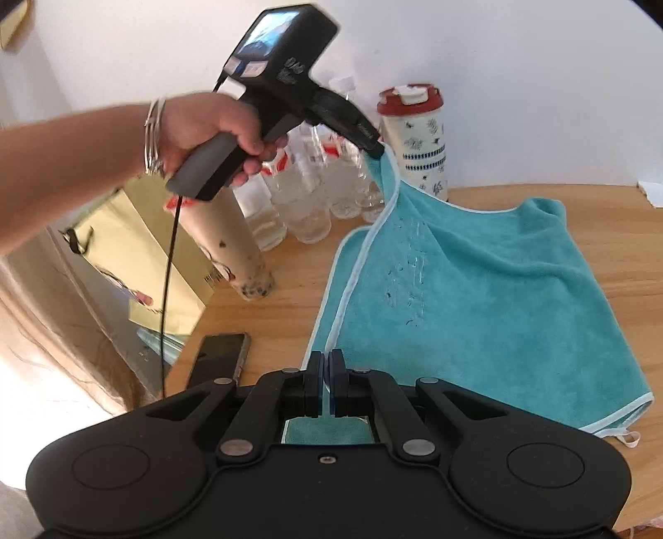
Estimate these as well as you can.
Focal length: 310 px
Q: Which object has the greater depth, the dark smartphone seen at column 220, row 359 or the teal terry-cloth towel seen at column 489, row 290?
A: It's the dark smartphone.
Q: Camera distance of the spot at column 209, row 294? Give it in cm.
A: 51.0 centimeters from the camera.
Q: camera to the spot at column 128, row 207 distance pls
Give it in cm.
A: 37.9 centimeters, roughly.
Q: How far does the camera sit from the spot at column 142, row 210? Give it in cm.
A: The camera is 39.0 centimeters from the spot at column 142, row 210.
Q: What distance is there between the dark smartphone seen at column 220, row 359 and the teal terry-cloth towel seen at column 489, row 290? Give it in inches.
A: Best guess: 12.4 inches.
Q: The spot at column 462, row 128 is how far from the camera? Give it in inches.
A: The camera is 15.5 inches from the spot at column 462, row 128.
